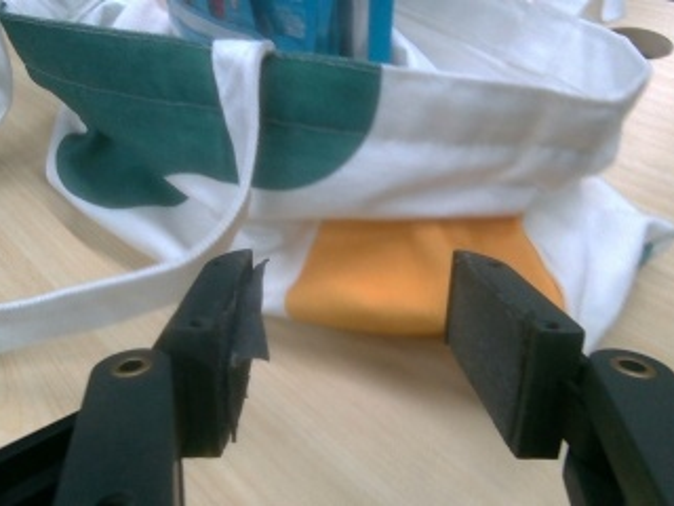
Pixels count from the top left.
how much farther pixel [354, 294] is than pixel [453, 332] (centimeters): 8.5
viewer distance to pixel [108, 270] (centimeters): 23.8
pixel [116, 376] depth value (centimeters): 6.3
